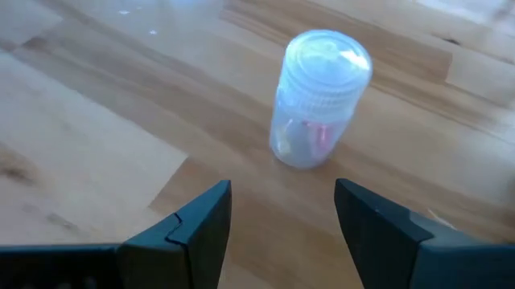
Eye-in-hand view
The span of the bottle from edge to edge is 32 mm.
